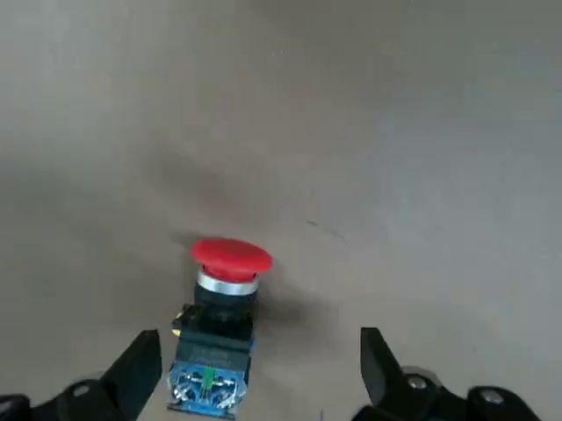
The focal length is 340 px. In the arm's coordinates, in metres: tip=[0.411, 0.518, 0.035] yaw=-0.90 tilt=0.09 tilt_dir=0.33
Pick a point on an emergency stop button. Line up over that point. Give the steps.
Emergency stop button: pixel (219, 324)
Where the gripper would land: (264, 315)
Gap right in the image ≈ -0.019 m
Gap up in the image ≈ 0.005 m, after correcting for the viewing angle (in raw pixels, the point is below the landing spot)
Image right, in the arm's axes = (cos(yaw), sin(yaw)) = (cos(-0.90), sin(-0.90)) = (0.622, -0.783)
Image up, in the arm's axes = (-sin(yaw), cos(yaw)) = (0.783, 0.622)
Move = gap right × image right + gap up × image up = -0.019 × (0.622, -0.783) + 0.005 × (0.783, 0.622) = (-0.008, 0.018) m
Goal = tip + move = (0.411, 0.518) + (-0.008, 0.018) = (0.403, 0.536) m
Distance to move = √((-0.008)² + 0.018²) = 0.01970 m
Lined up before the move (within 0.02 m)? 0.01970 < 0.02, so yes
